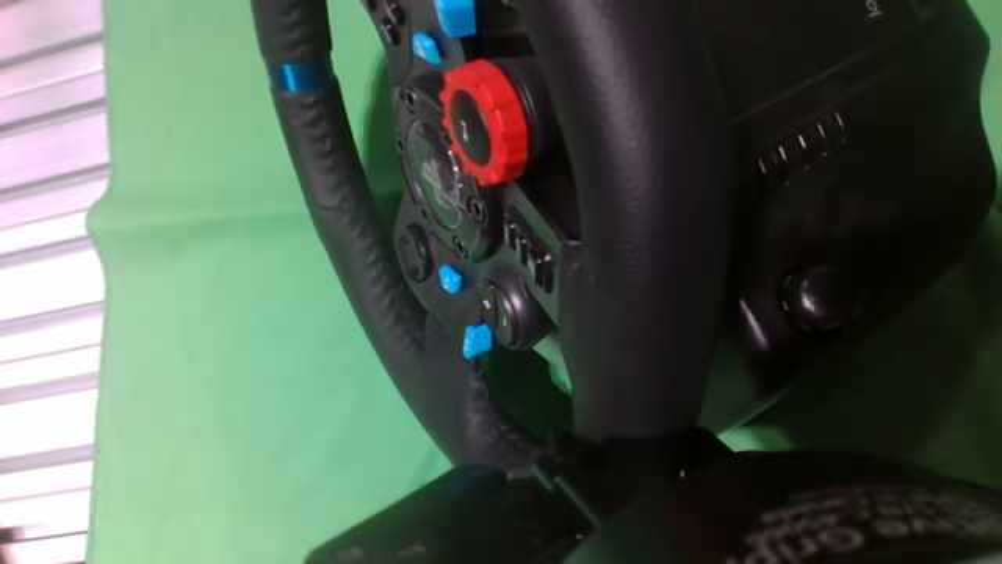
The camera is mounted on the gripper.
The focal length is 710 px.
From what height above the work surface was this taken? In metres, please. The camera is at 0.402 metres.
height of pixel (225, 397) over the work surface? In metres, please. It's 0.000 metres up.
